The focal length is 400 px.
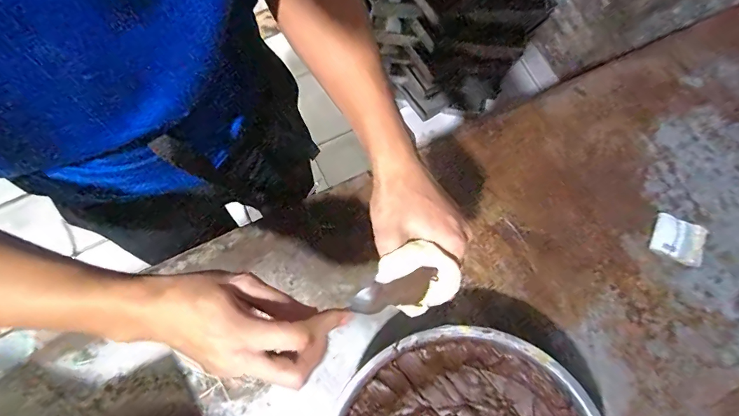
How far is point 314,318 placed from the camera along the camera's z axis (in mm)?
310

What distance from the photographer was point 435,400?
0.515 m

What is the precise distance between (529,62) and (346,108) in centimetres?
151.2

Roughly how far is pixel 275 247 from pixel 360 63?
0.417m

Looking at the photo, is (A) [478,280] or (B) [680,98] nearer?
(A) [478,280]

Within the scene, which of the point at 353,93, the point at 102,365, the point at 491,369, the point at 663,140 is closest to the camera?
the point at 353,93

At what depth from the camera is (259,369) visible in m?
0.300

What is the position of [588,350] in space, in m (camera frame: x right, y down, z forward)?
(0.346, 0.225, 0.631)

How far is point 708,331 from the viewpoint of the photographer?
0.645 metres

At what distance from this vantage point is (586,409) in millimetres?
490

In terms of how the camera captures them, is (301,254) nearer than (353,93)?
No

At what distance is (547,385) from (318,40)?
0.494 metres

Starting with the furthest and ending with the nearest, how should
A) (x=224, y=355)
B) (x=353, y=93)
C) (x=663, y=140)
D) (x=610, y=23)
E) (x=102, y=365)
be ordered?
1. (x=610, y=23)
2. (x=663, y=140)
3. (x=102, y=365)
4. (x=353, y=93)
5. (x=224, y=355)

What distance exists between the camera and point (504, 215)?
2.255ft

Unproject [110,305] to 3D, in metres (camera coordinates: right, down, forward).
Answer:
(-0.206, 0.077, 0.318)

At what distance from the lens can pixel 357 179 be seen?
2.289 feet

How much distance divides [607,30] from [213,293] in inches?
54.73

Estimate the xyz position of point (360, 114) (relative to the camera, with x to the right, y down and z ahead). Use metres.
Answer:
(-0.008, -0.084, 0.356)

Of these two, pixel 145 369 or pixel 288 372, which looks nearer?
pixel 288 372

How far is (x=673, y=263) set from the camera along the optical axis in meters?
0.664

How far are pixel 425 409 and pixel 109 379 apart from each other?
19.13 inches

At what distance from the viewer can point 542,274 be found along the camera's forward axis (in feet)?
2.169

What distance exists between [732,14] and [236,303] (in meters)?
1.205
